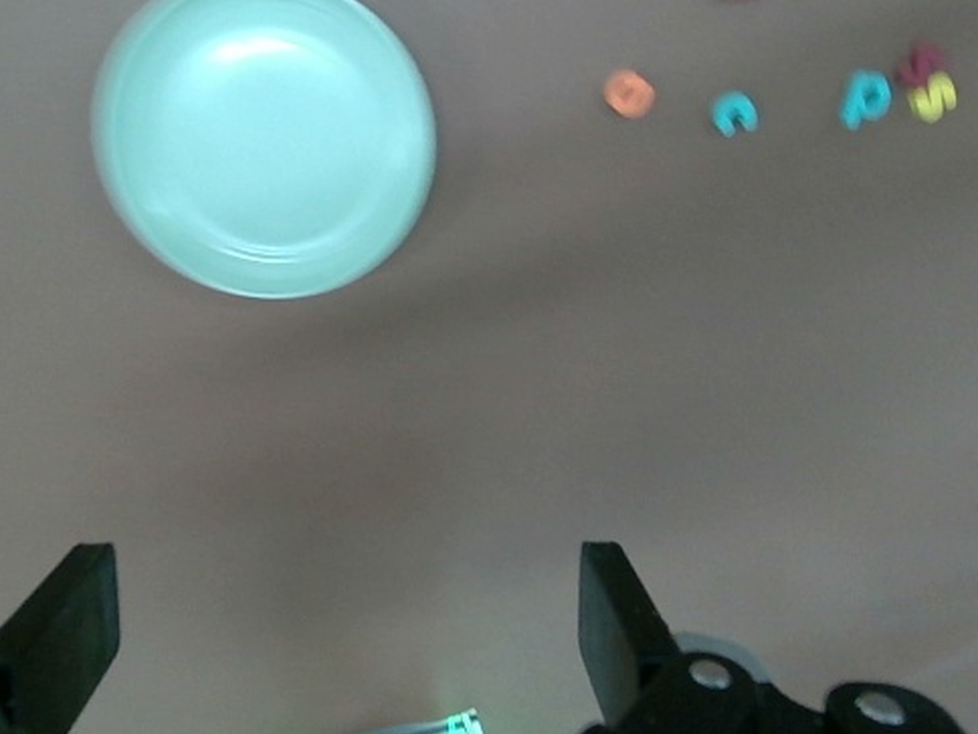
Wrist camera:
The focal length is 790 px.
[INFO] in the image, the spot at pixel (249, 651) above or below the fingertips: below
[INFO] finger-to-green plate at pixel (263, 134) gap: 364 mm
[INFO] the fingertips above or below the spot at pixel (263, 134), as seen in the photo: below
